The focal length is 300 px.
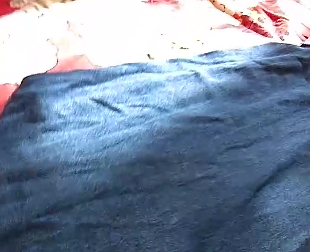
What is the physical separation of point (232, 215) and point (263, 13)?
288 mm

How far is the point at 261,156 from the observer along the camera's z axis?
14.1cm

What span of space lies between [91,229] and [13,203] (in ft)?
0.11

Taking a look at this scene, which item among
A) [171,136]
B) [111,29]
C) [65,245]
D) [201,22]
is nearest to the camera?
[65,245]

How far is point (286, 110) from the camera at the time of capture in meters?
0.17

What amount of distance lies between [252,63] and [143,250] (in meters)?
0.15

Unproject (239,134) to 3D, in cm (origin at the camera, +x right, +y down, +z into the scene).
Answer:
(4.3, 0.3, 14.8)

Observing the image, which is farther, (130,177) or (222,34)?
(222,34)

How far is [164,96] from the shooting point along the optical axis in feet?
0.54

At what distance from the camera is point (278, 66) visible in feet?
0.67

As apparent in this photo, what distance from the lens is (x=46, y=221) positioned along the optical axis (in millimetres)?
103

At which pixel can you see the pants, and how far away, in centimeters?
(118,197), 11.5 centimeters

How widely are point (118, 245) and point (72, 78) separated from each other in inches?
3.87

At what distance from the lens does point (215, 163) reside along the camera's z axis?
5.26 inches

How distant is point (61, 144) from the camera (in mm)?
129

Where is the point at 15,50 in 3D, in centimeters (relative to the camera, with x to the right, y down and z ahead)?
(-10.8, -6.6, 21.8)

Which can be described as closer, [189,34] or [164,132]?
[164,132]

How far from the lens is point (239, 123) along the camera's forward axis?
0.15 m
